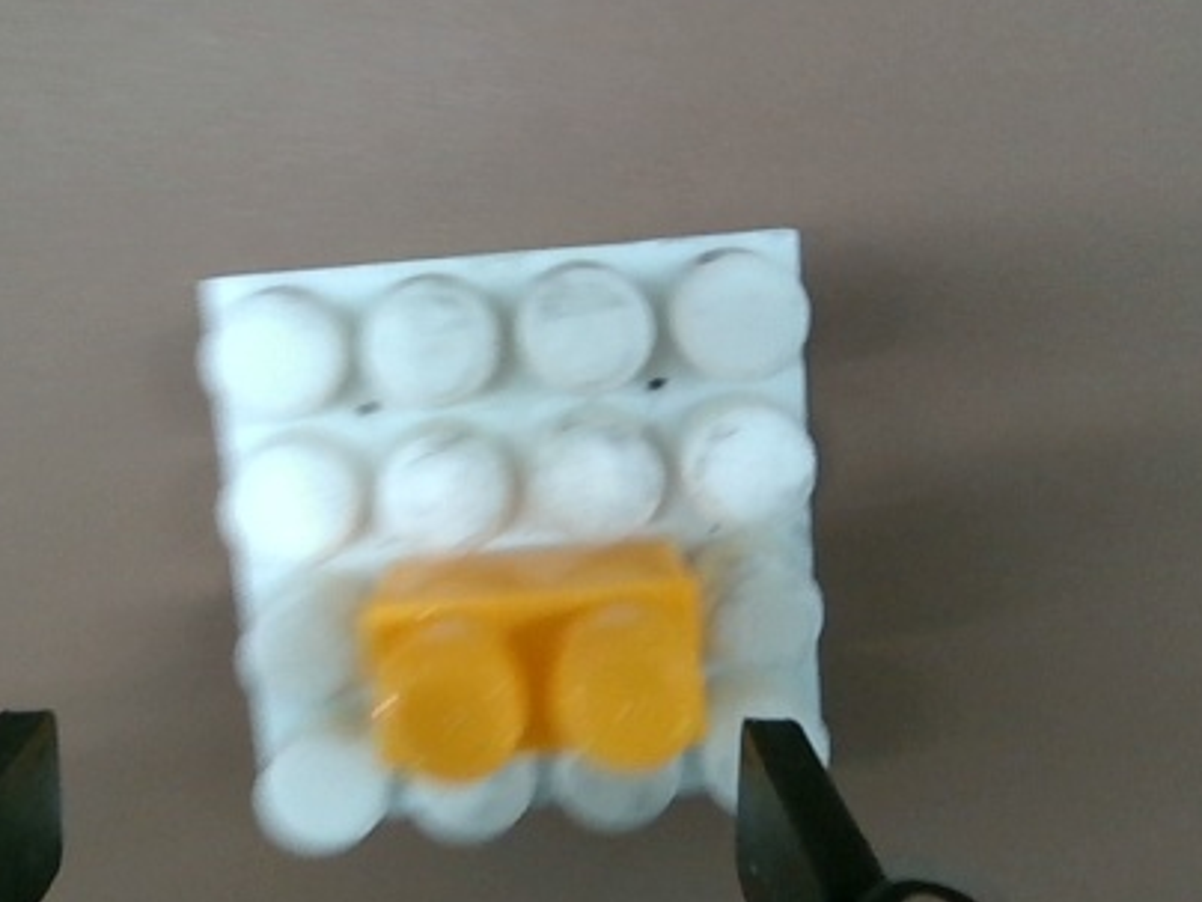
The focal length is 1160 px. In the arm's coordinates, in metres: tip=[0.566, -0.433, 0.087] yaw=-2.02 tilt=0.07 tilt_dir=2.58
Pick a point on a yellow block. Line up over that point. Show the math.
Yellow block: at (531, 650)
Going straight down, the gripper lands at: (421, 608)
Error right in the image ≈ 0.019 m
Error up in the image ≈ -0.007 m
Image right, in the arm's axes = (cos(yaw), sin(yaw)) = (cos(-2.02), sin(-2.02)) = (-0.434, -0.901)
Image up, in the arm's axes = (-sin(yaw), cos(yaw)) = (0.901, -0.434)
Move = error right × image right + error up × image up = 0.019 × (-0.434, -0.901) + (-0.007) × (0.901, -0.434) = (-0.015, -0.014) m
Goal = tip + move = (0.566, -0.433) + (-0.015, -0.014) = (0.551, -0.447) m
Length of the move = √((-0.015)² + (-0.014)²) = 0.021 m
Lined up already (within 0.02 m)? 0.021 ≥ 0.02, so no
